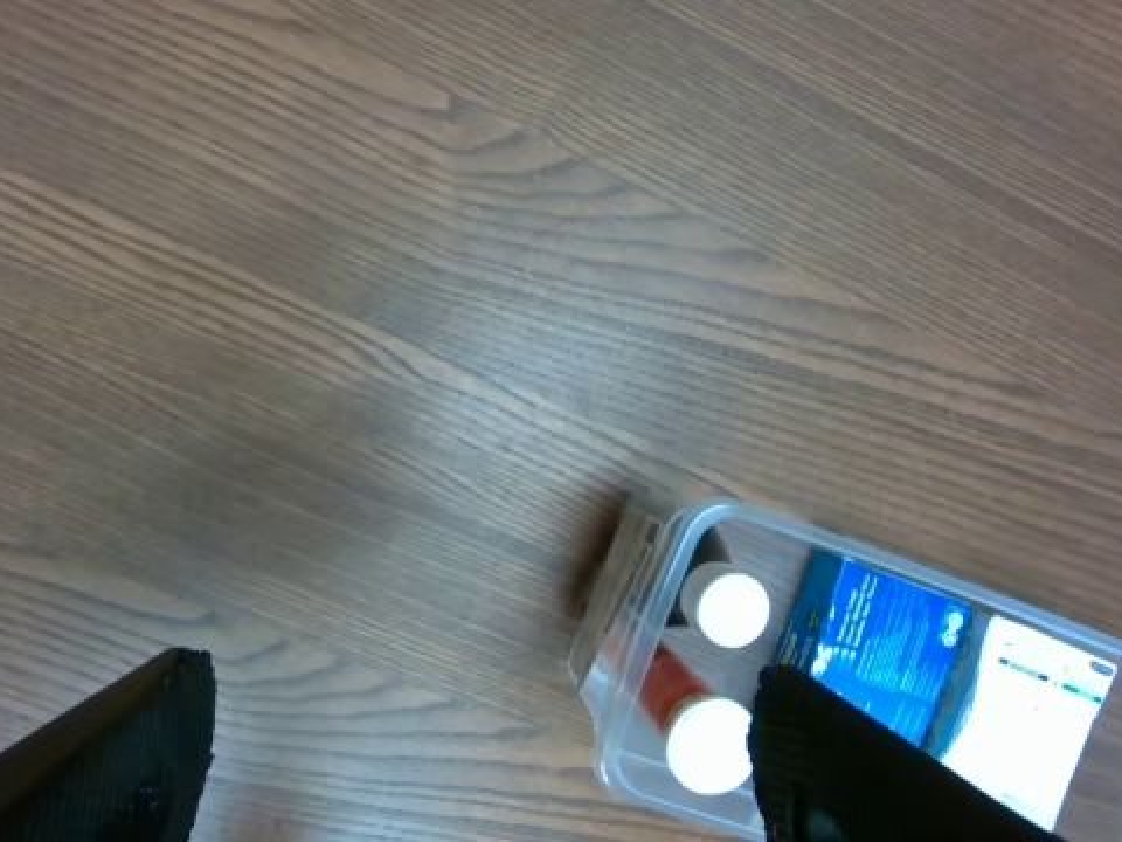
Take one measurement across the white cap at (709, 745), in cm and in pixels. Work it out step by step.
True size: about 3.5 cm
Opposite edges: (709, 698), (709, 794)
Size in pixels = 794 - 698 = 96 px
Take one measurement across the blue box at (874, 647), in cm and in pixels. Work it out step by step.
True size: about 8.7 cm
Opposite edges: (793, 616), (948, 676)
Size in pixels = sqrt((948 - 793)^2 + (676 - 616)^2) = 166 px
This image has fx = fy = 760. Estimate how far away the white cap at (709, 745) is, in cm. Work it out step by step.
Depth = focal length * true size / size in pixels = 760 * 3.5 / 96 = 27.7 cm
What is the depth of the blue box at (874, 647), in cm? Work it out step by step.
Depth = focal length * true size / size in pixels = 760 * 8.7 / 166 = 39.8 cm
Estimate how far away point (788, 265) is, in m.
0.411
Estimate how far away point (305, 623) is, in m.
0.385
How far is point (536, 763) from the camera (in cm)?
40.8
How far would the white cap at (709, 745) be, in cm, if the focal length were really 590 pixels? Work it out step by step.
Depth = focal length * true size / size in pixels = 590 * 3.5 / 96 = 21.5 cm
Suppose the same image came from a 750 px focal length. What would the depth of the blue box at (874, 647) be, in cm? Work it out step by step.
Depth = focal length * true size / size in pixels = 750 * 8.7 / 166 = 39.3 cm
